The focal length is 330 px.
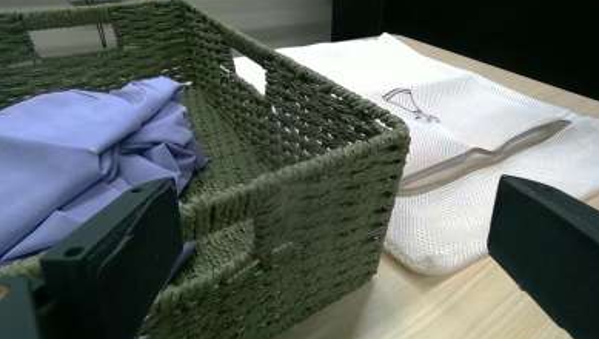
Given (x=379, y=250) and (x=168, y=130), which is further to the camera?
(x=168, y=130)

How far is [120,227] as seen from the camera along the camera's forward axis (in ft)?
0.22

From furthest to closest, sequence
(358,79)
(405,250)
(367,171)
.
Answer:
(358,79) → (405,250) → (367,171)

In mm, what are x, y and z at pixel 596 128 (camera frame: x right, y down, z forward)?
(368, -51, 409)

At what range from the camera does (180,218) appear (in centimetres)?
9.4

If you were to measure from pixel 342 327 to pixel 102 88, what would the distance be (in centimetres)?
38.6

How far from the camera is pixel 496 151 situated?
36.1 centimetres

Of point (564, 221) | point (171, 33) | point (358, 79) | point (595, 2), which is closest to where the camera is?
point (564, 221)

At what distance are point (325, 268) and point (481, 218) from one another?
0.548 ft

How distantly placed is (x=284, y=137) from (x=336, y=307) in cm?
13.7

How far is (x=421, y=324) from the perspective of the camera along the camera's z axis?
20.7 cm

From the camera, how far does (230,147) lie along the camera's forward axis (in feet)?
1.15

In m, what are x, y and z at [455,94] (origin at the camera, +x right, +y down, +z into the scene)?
(0.221, -0.106, 0.472)

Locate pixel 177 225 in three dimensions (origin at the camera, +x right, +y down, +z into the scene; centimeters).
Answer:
(-3.4, 1.6, 9.2)

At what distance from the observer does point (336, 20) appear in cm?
149.8

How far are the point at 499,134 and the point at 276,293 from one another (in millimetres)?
347

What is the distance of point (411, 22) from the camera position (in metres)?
1.45

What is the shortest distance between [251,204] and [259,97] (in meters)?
0.19

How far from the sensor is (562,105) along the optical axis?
1.586 ft

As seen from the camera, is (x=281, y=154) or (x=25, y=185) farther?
(x=281, y=154)

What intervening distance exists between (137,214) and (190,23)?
39.1cm

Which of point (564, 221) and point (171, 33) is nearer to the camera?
point (564, 221)

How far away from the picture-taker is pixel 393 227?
0.26 metres
